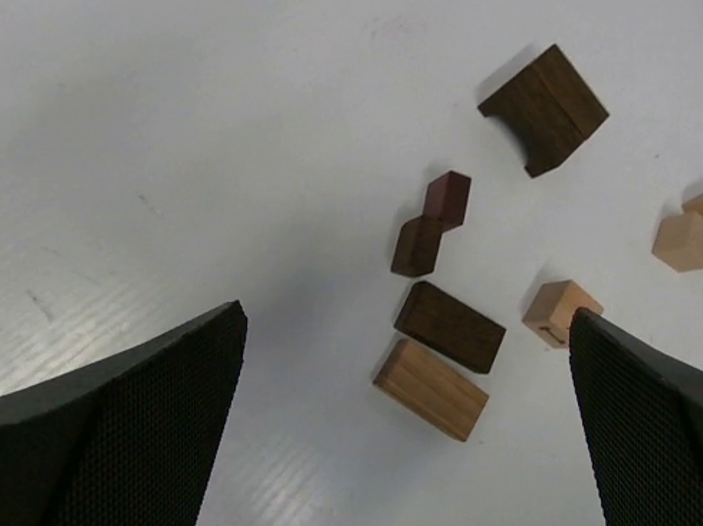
Project the fingertip-to-tan long block vector onto the approach axis: how long is it? If something is missing from the image, reply "N/A".
53mm

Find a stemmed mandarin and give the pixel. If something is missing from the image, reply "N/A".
N/A

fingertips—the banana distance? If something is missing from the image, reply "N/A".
N/A

